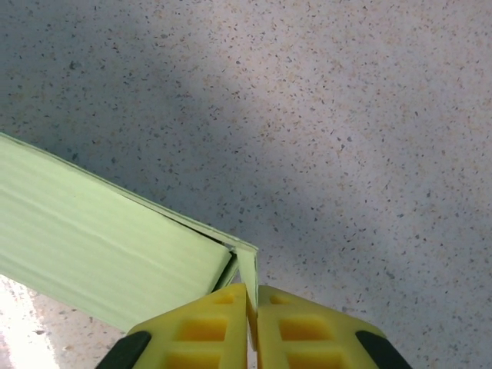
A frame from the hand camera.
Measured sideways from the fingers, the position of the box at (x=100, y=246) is 5.2cm to the left.
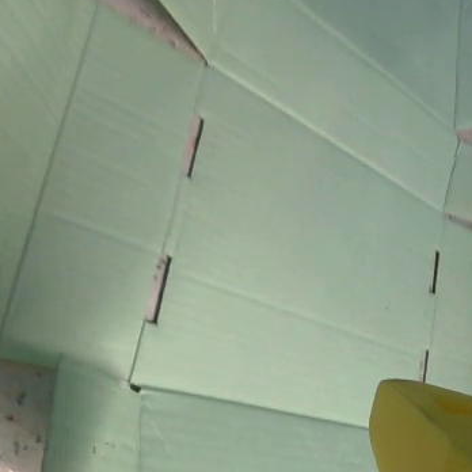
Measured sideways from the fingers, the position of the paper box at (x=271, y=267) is 3.4cm to the right.
